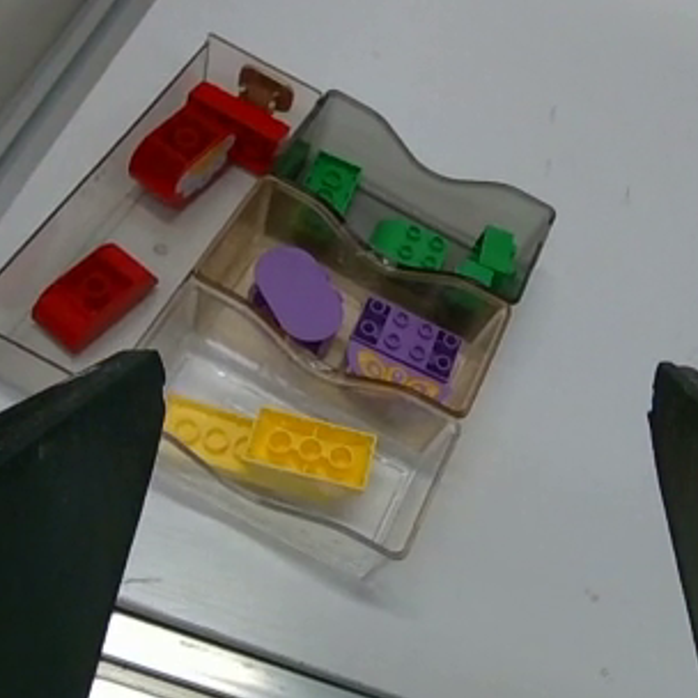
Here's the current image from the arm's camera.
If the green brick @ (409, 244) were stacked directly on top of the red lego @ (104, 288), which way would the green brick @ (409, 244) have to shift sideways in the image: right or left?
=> left
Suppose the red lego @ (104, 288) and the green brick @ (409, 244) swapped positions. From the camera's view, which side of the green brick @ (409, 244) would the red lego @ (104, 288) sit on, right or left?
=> right
